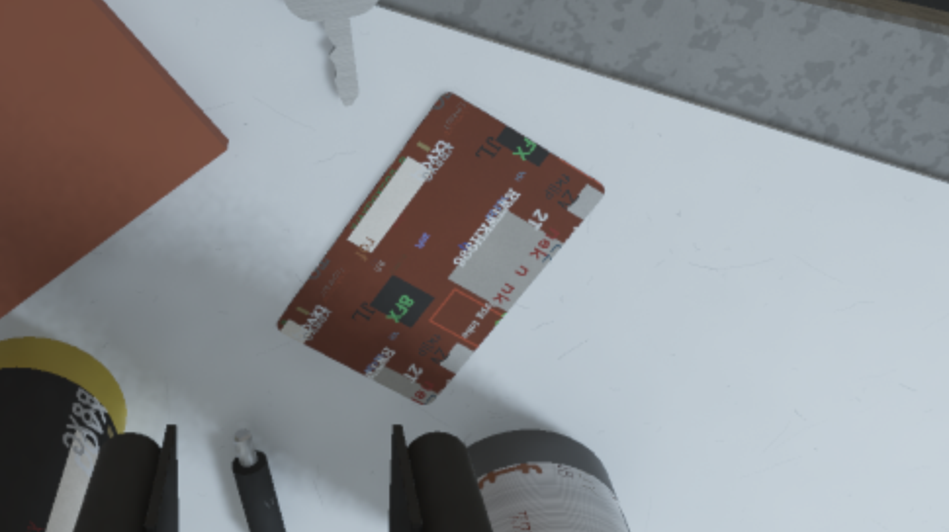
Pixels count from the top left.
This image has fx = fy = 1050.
The left-right offset of the card with respect to the end effector is 4cm right.
In the pointing direction, the distance still to close between the jaws and the card is 18cm.
The gap between the jaw tips and the plug is about 22cm.
